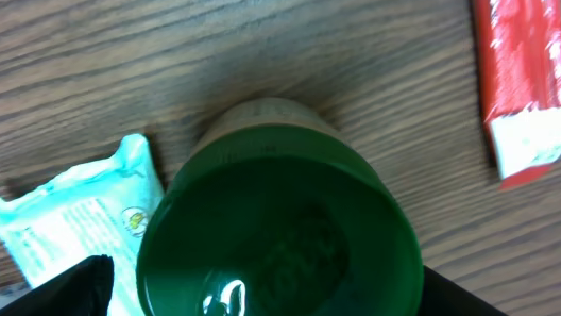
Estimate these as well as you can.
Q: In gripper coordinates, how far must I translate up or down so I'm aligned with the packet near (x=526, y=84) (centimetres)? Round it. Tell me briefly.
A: Move 4 centimetres up.
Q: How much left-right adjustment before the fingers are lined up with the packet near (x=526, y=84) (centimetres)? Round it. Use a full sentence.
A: The side-to-side move that centers the gripper on the packet near (x=526, y=84) is 11 centimetres to the right.
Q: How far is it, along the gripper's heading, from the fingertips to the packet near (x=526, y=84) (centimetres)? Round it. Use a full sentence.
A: The gripper's remaining advance to be level with the packet near (x=526, y=84) is 6 centimetres.
